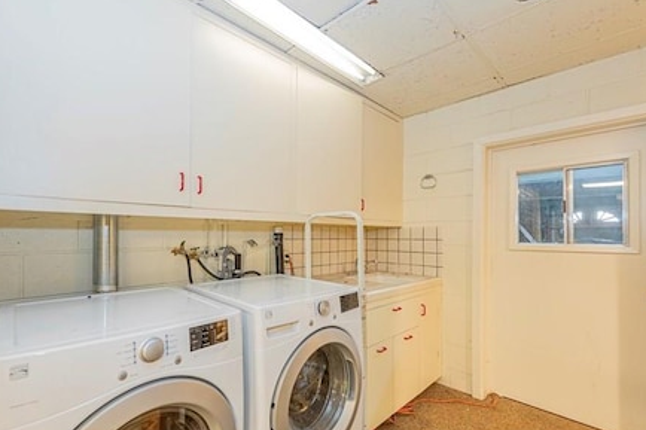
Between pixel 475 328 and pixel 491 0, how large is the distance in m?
2.03

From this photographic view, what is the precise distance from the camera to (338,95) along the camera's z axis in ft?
7.37

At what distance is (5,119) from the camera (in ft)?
3.01

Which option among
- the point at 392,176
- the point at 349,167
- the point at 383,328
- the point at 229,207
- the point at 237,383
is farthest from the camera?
the point at 392,176

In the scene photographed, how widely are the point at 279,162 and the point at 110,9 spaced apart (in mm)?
1003

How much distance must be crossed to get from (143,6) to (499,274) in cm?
274

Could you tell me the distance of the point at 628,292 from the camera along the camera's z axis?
83.4 inches

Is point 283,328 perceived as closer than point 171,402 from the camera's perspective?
No

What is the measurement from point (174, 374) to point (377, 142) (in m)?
2.20

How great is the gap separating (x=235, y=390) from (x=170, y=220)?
1.01 metres

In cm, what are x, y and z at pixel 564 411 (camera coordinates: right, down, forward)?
(154, 130, 224)

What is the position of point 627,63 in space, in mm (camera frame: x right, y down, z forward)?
(1691, -852, 2101)

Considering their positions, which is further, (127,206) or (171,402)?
(127,206)

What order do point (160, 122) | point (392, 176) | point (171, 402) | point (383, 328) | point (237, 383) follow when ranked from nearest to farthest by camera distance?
point (171, 402)
point (237, 383)
point (160, 122)
point (383, 328)
point (392, 176)

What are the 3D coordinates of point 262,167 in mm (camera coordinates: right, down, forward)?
(-358, -256, 1726)

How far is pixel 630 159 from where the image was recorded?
7.04 feet

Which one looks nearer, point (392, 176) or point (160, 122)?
point (160, 122)

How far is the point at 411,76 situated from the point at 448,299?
1692 millimetres

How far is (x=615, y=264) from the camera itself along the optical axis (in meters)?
2.16

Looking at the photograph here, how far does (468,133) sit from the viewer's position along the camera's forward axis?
103 inches

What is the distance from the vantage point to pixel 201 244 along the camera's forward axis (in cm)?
177

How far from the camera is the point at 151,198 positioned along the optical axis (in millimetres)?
1264

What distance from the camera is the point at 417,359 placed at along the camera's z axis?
2.28 m
